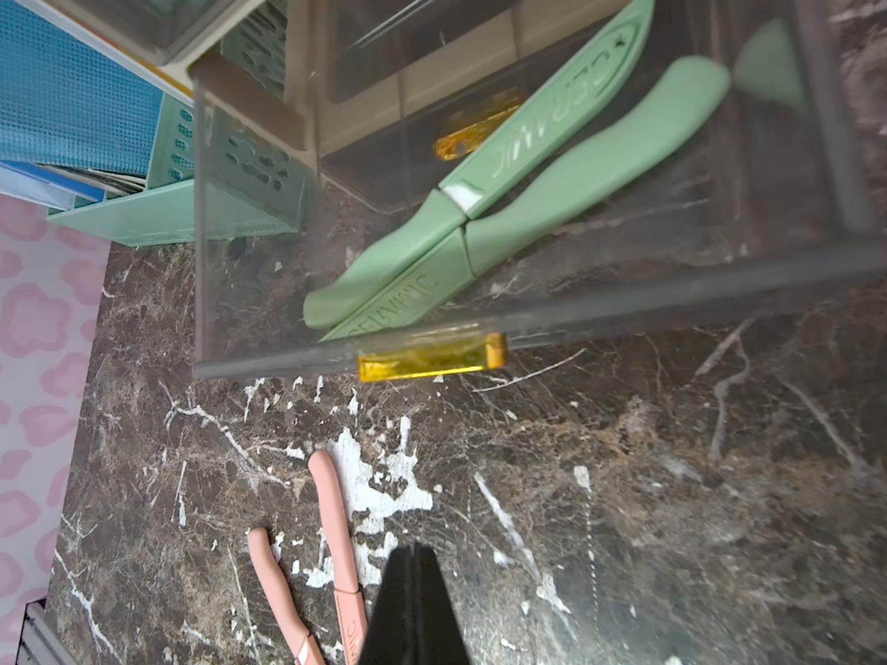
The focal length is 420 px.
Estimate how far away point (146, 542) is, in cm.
42.1
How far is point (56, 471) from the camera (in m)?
0.58
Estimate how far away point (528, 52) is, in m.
0.16
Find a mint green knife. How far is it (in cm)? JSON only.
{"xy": [584, 85], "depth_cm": 14.0}
